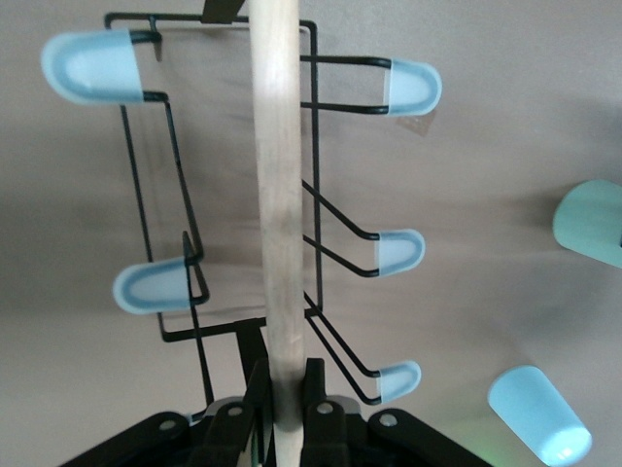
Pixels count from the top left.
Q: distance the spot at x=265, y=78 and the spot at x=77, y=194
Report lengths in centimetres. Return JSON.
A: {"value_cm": 26}
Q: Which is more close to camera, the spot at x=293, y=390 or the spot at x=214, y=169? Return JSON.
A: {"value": "spot at x=293, y=390"}
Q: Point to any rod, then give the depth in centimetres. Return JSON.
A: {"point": [278, 195], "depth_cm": 11}
